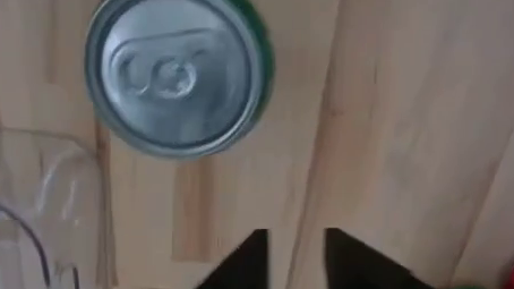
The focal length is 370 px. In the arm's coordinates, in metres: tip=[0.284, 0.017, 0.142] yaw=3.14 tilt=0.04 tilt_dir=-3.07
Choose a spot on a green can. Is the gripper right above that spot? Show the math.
Green can: at (178, 66)
Where the gripper would land: (265, 137)
Error right in the image ≈ -0.034 m
Error up in the image ≈ 0.051 m
Image right, in the arm's axes = (cos(yaw), sin(yaw)) = (cos(3.14), sin(3.14)) = (-1.000, 0.002)
Image up, in the arm's axes = (-sin(yaw), cos(yaw)) = (-0.002, -1.000)
Move = error right × image right + error up × image up = -0.034 × (-1.000, 0.002) + 0.051 × (-0.002, -1.000) = (0.034, -0.051) m
Goal = tip + move = (0.284, 0.017) + (0.034, -0.051) = (0.318, -0.034) m
Distance to move = √(0.034² + (-0.051)²) = 0.061 m
Lined up (within 0.02 m)? 0.061 ≥ 0.02, so no
